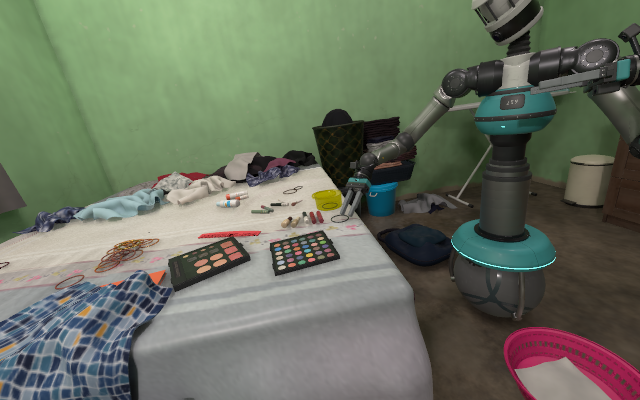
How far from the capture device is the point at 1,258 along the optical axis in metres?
1.040

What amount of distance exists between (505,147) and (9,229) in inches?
99.52

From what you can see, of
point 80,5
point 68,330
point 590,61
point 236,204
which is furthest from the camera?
point 80,5

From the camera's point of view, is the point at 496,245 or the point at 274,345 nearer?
the point at 274,345

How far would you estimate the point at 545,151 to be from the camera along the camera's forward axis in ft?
8.192

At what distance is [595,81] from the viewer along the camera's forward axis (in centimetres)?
59.7

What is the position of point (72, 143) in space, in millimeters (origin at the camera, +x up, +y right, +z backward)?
(437, -1912, -1950)

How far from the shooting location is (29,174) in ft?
5.232

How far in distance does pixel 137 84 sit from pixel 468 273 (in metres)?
2.670

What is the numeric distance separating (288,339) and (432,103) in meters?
0.987

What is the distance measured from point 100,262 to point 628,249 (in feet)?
8.503

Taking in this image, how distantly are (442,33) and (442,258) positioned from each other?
6.581ft

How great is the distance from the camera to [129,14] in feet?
6.311

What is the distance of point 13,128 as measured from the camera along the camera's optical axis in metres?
1.548

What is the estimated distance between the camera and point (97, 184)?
2124 mm

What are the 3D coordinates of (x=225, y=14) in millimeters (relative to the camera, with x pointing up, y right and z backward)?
(1471, -749, -2001)

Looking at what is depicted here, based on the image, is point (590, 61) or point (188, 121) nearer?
point (590, 61)

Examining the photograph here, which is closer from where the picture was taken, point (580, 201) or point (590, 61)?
point (590, 61)

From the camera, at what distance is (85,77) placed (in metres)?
2.008

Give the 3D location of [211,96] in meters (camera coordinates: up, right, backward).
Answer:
(0.887, -0.930, -2.163)

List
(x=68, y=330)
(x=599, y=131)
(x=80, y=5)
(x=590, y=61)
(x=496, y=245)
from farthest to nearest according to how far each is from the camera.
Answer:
(x=599, y=131) > (x=80, y=5) > (x=496, y=245) > (x=590, y=61) > (x=68, y=330)

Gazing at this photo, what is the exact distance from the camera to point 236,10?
2003 millimetres

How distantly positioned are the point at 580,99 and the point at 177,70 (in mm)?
3375
